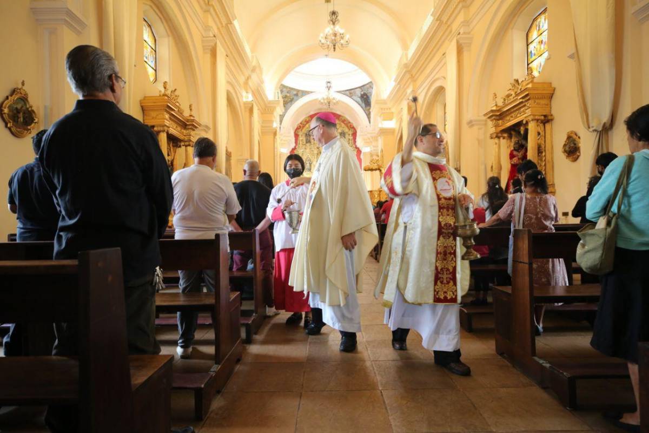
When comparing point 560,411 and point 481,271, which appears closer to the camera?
point 560,411

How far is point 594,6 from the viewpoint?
18.2 ft

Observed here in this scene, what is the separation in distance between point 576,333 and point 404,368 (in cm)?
197

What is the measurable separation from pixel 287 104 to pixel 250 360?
2705 cm

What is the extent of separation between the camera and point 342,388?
2.68 meters

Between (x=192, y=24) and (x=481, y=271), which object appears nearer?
(x=481, y=271)

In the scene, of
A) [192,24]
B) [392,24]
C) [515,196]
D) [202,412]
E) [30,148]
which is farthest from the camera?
[392,24]

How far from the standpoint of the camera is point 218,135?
36.5 ft

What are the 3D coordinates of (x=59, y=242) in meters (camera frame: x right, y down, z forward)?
(-1.07, 0.10, 1.69)

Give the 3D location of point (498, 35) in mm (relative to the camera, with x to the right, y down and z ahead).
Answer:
(3890, -4047, 9398)

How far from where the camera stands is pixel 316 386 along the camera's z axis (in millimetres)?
2725

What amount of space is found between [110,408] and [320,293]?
2324 millimetres

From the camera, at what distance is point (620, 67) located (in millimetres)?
5395

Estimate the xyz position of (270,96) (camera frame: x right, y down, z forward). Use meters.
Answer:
(-2.76, -6.17, 21.53)

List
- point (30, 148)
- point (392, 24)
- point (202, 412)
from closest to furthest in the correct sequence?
1. point (202, 412)
2. point (30, 148)
3. point (392, 24)

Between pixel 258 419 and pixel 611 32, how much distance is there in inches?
240

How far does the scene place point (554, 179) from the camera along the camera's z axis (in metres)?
7.61

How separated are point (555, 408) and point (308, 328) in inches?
85.8

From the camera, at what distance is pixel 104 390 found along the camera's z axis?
3.99ft

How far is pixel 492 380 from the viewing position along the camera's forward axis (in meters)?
2.76

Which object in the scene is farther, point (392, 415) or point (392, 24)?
point (392, 24)

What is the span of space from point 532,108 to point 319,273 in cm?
610

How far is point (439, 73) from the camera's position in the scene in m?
12.7
